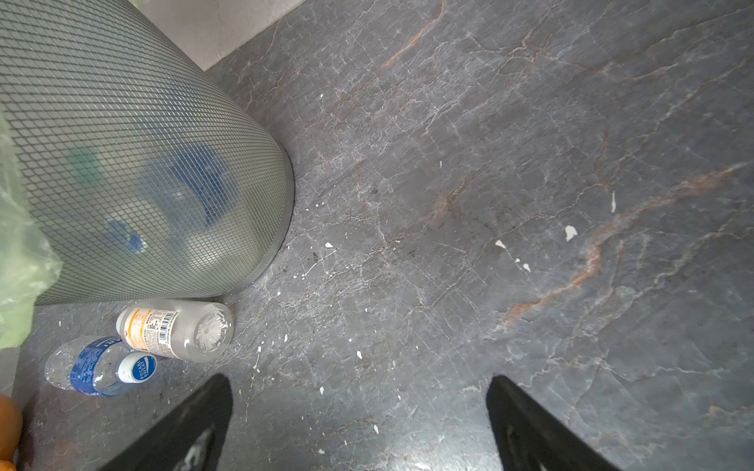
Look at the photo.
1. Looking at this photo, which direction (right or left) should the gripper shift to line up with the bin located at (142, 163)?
left
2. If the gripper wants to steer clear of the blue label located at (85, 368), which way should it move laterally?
right
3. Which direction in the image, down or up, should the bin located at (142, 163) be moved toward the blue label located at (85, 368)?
down
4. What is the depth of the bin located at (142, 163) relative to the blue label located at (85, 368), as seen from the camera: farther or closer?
closer
